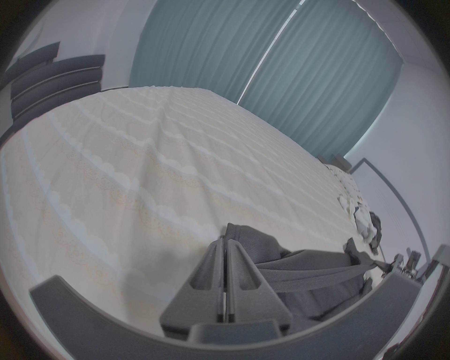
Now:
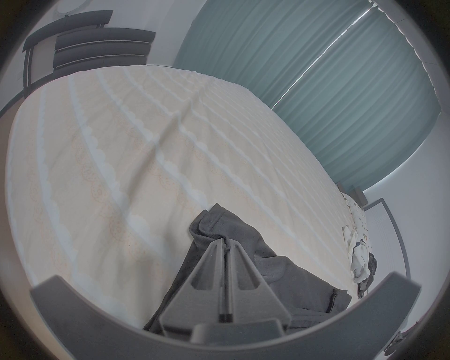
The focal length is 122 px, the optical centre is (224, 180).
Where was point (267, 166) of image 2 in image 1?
[256, 169]
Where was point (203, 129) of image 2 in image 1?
[181, 150]
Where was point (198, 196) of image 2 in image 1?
[206, 234]
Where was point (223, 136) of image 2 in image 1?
[204, 151]
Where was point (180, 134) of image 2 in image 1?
[159, 165]
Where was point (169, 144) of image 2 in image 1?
[151, 183]
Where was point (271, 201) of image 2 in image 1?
[273, 204]
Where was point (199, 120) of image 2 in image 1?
[174, 141]
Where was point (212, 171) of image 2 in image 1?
[209, 198]
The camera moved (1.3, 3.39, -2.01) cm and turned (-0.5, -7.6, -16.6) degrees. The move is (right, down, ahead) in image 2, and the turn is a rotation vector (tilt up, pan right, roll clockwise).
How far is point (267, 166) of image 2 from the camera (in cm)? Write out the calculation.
Same point in image 1: (256, 169)
Lens distortion: small
With the camera's turn undone = (256, 169) rotated by (0.5, 7.6, 16.6) degrees = (276, 180)
Shift in y = 180 - 166 = 14 px
Pixels from centre = 180 - 180 = 0 px
Depth = (focal length × move down - pixels from centre × move ahead) / shift = (122 × 3.39 - 0 × (-2.01)) / 14 = (413.58 - 0) / 14 = 413.58 / 14 = 29.5 cm
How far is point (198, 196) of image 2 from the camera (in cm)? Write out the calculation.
Same point in image 1: (206, 234)
Lens distortion: small
With the camera's turn undone = (206, 234) rotated by (0.5, 7.6, 16.6) degrees = (208, 227)
Shift in y = 227 - 196 = 31 px
Pixels from centre = 227 - 180 = 47 px
Depth = (focal length × move down - pixels from centre × move ahead) / shift = (122 × 3.39 - 47 × (-2.01)) / 31 = (413.58 - (-94.47)) / 31 = 508.05 / 31 = 16.4 cm
